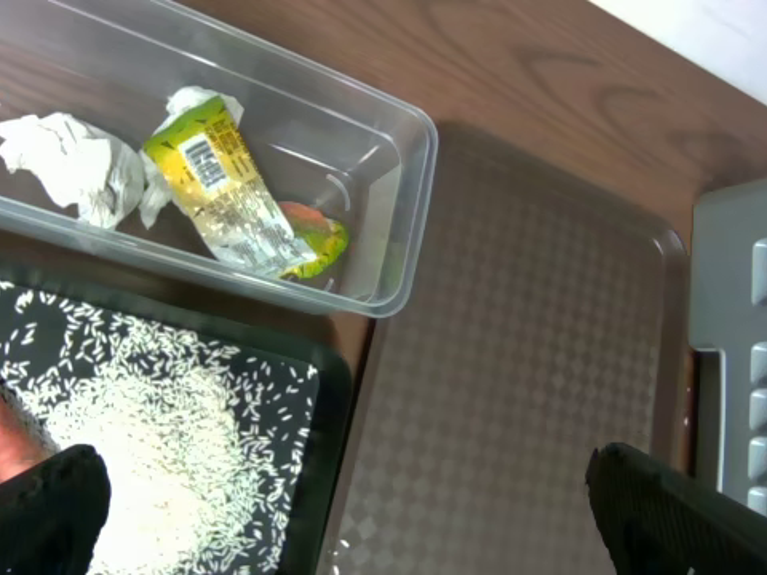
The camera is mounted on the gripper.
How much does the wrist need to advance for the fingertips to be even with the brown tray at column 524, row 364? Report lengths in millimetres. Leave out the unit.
289
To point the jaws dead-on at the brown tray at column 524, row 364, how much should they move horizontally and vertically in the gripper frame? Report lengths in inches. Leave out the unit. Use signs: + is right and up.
(5.8, -6.9)
